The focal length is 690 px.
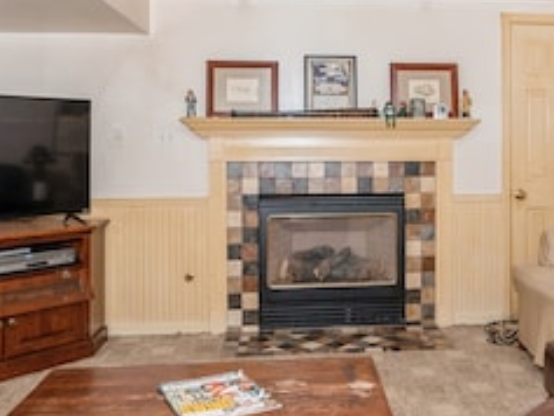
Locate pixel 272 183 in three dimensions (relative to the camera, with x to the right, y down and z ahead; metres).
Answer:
(-0.01, -0.18, 4.67)

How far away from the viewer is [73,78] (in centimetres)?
470

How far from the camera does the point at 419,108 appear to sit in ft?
15.0

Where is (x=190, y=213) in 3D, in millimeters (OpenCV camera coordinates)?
(-546, 21, 4741)

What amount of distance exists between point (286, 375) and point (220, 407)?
36 cm

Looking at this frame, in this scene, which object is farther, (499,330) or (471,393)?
(499,330)

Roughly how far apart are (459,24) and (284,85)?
1.28 m

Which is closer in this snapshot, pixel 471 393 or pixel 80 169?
pixel 471 393

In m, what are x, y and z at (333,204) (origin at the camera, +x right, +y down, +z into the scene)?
(0.40, -0.03, 4.67)

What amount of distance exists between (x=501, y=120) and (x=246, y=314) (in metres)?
2.18

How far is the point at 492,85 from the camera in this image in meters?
4.60

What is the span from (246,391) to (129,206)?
2613mm

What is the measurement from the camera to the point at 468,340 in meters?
4.34

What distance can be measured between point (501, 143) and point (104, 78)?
8.92 ft

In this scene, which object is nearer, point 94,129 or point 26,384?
point 26,384

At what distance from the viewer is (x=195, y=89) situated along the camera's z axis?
4662 millimetres

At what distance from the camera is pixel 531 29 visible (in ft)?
15.0

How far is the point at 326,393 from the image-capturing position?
2345 mm

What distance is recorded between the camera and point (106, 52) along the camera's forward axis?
4.67 meters

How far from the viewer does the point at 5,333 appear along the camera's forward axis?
398cm

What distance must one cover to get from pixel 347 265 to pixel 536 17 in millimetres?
2164
